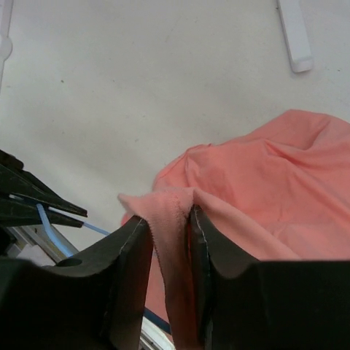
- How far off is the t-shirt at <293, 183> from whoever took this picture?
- 40.4 centimetres
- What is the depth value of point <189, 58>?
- 50.2 centimetres
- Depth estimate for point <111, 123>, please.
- 50.9 centimetres
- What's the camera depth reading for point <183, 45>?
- 51.0 centimetres
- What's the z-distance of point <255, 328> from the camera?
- 4.1 centimetres
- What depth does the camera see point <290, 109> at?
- 44.4 centimetres
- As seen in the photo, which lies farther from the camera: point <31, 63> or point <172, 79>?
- Point <31, 63>
